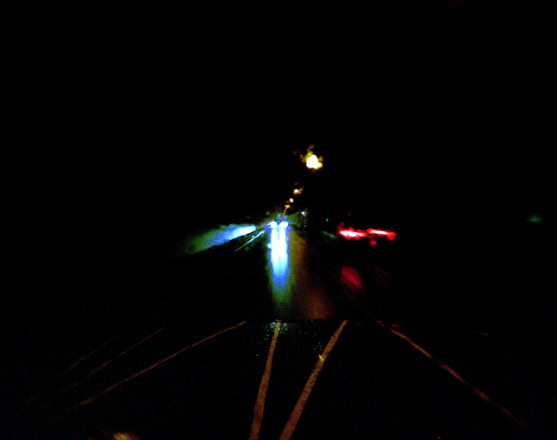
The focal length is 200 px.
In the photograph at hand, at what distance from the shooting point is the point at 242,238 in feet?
54.8

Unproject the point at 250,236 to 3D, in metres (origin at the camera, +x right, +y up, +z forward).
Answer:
(-2.80, -1.31, 18.48)

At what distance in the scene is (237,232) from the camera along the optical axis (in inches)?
651

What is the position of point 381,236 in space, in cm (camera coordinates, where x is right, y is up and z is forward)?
(322, -46, 619)

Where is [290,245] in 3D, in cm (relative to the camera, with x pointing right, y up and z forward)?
(74, -150, 1280)

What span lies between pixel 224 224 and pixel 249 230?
947 cm

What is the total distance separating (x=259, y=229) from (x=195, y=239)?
930 inches

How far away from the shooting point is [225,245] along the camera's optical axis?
40.0 ft

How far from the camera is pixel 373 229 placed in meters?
6.36

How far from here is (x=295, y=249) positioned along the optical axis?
11.0 meters

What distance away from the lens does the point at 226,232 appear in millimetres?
13019

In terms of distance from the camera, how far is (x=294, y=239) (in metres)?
17.0

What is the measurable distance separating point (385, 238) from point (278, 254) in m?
4.89

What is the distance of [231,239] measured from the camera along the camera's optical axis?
14035 millimetres

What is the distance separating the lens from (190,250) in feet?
25.5
